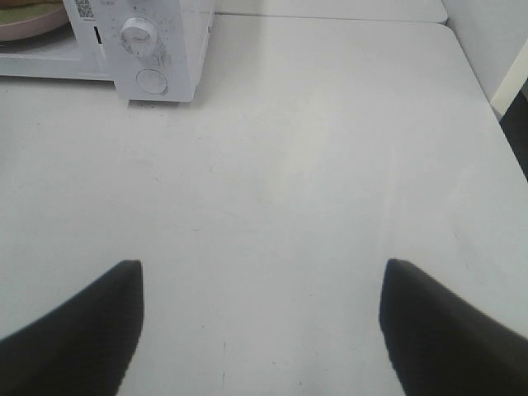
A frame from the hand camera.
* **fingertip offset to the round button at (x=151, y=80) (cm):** left 12.5, then up 1.0, then forward 40.3
